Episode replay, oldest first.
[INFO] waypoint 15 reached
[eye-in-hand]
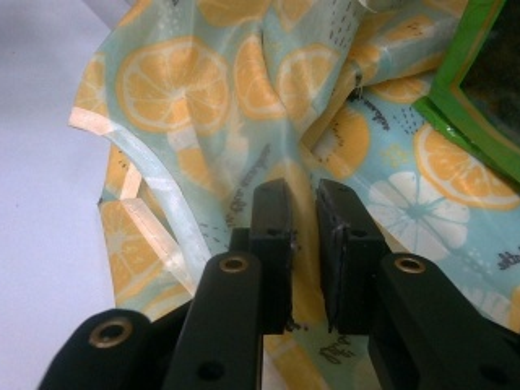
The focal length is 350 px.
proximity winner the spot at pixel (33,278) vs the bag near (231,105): the bag near (231,105)
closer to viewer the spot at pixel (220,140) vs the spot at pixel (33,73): the spot at pixel (220,140)
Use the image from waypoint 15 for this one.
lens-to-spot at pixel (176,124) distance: 123 mm
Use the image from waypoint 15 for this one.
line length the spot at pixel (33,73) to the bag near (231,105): 170 mm
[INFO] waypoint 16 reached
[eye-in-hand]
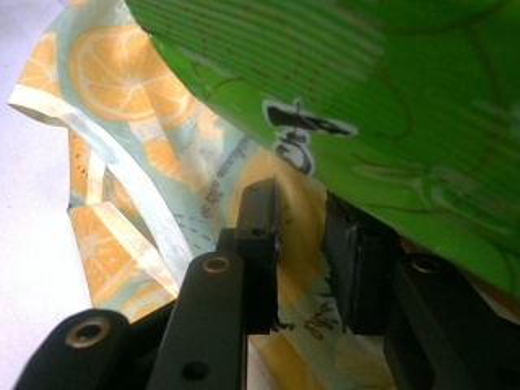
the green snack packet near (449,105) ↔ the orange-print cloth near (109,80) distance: 118 mm
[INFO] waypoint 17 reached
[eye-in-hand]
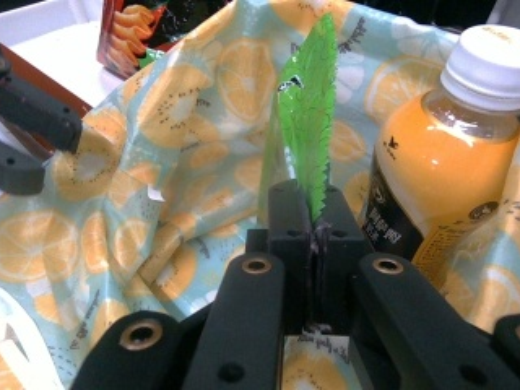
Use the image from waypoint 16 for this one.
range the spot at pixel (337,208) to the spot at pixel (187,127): 53 mm
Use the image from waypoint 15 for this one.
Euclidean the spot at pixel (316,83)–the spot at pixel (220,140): 42 mm
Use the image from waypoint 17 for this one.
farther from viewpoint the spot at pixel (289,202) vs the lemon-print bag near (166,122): the lemon-print bag near (166,122)
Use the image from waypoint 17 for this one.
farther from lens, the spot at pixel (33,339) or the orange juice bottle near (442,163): the spot at pixel (33,339)
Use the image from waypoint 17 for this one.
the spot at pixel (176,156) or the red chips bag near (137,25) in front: the spot at pixel (176,156)
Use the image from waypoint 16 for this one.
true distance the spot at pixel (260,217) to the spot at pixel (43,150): 169 mm
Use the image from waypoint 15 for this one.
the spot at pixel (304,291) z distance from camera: 92 mm
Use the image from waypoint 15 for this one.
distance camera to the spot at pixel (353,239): 76 mm
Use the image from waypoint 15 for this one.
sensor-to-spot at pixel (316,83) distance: 129 mm
